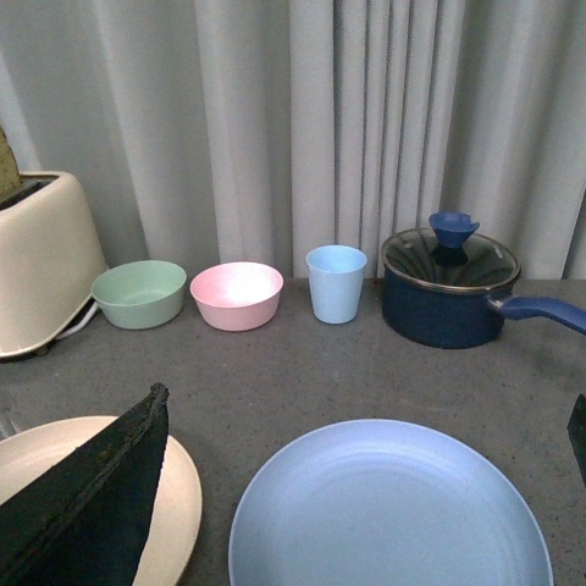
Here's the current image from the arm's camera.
Input: The light blue plate @ (366, 501): how do the jaws need to move on all three axes to get there?
A: 0.025 meters left, 0.267 meters down, 0.181 meters forward
B: 0.025 meters left, 0.267 meters up, 0.181 meters forward
C: 0.025 meters right, 0.267 meters down, 0.181 meters forward
D: 0.025 meters right, 0.267 meters up, 0.181 meters forward
Output: C
